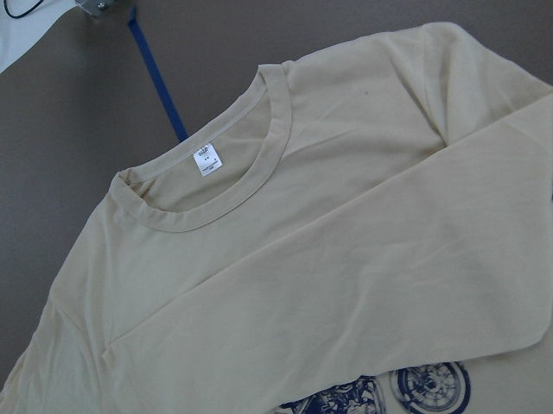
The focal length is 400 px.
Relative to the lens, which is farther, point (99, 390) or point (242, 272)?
point (99, 390)

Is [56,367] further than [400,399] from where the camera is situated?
Yes

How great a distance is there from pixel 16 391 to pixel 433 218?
435 mm

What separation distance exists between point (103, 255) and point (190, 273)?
98mm

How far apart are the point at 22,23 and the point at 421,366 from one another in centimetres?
53.5

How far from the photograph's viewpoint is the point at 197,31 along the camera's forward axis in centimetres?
37.3

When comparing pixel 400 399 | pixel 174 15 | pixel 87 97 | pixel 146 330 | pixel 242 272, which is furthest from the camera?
pixel 87 97

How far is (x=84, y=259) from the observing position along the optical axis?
1.278ft

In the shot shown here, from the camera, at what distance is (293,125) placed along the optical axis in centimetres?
33.2

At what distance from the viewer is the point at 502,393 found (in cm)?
26.8

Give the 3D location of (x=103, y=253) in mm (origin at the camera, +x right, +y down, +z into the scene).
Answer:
(-168, 46, 385)

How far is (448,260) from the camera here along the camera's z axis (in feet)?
0.91

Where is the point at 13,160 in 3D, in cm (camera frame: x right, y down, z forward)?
(-28.9, -4.9, 43.6)

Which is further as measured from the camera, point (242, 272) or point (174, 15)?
point (174, 15)

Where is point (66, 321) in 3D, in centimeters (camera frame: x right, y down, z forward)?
(-20.7, 11.4, 39.1)

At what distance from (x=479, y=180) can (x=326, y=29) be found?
0.568 feet

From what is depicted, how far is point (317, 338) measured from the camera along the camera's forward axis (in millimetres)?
304

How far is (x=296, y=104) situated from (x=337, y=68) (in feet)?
0.14

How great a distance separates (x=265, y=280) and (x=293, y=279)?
0.93 inches

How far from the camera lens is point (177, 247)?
0.36 m

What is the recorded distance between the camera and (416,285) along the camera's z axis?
0.936ft

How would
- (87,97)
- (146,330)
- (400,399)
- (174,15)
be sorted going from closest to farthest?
(400,399) → (146,330) → (174,15) → (87,97)

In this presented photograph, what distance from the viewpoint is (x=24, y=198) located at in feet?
1.40
